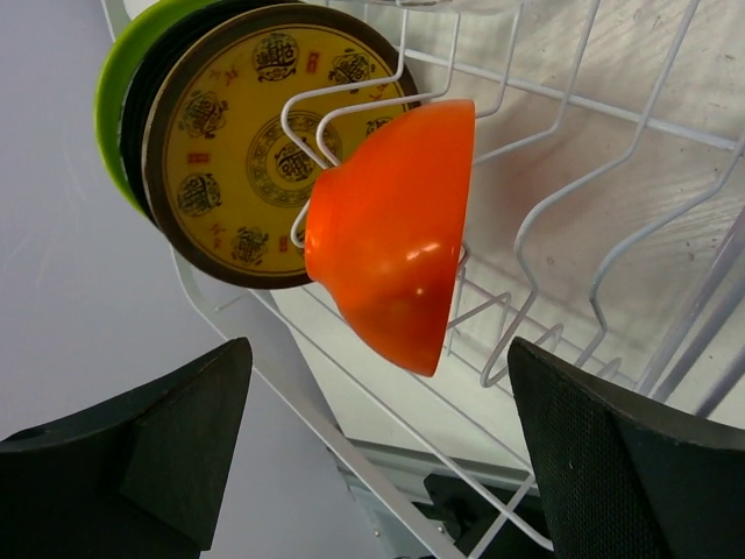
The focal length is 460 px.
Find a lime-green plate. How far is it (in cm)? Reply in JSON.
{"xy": [141, 34], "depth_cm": 21.7}
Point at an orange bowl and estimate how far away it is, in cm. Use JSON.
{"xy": [387, 212], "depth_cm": 14.3}
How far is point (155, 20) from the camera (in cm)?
21.7
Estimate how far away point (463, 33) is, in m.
0.225
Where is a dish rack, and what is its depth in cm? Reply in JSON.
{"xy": [683, 224], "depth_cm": 19.0}
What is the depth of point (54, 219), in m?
0.458
